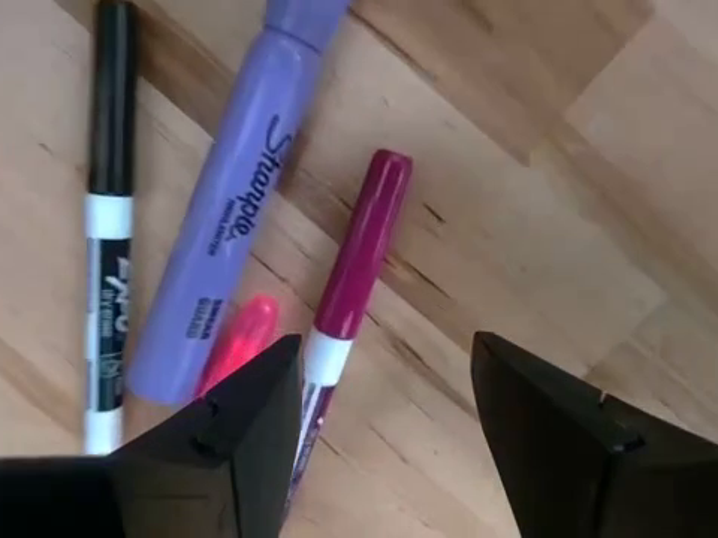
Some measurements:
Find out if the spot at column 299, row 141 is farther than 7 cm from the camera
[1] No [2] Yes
2
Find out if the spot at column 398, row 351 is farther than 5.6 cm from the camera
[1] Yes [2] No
1
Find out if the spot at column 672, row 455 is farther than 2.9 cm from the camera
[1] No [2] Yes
2
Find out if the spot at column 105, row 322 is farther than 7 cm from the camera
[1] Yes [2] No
1
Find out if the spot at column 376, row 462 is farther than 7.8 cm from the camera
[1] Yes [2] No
1
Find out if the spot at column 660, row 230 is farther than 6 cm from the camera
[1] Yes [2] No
1
